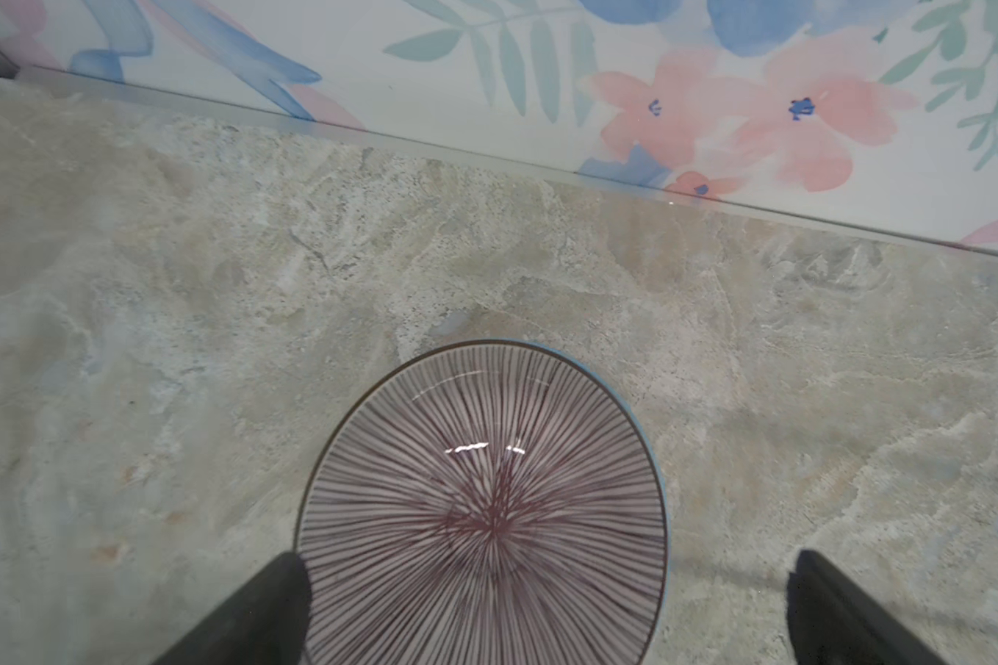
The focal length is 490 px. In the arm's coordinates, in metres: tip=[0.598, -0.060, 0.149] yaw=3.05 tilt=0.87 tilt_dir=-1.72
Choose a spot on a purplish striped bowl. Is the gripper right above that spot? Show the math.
Purplish striped bowl: at (480, 530)
Spot straight below the gripper: (526, 553)
Error right in the image: about -0.017 m
Error up in the image: about 0.007 m
Image right, in the arm's axes = (cos(yaw), sin(yaw)) = (cos(3.05), sin(3.05)) = (-0.996, 0.091)
Image up, in the arm's axes = (-sin(yaw), cos(yaw)) = (-0.091, -0.996)
Move = error right * image right + error up * image up = -0.017 * (-0.996, 0.091) + 0.007 * (-0.091, -0.996) = (0.016, -0.009) m
Goal = tip + move = (0.598, -0.060) + (0.016, -0.009) = (0.614, -0.069) m
Length of the move = sqrt(0.016^2 + (-0.009)^2) = 0.018 m
Lined up (within 0.02 m)? 0.018 < 0.02, so yes
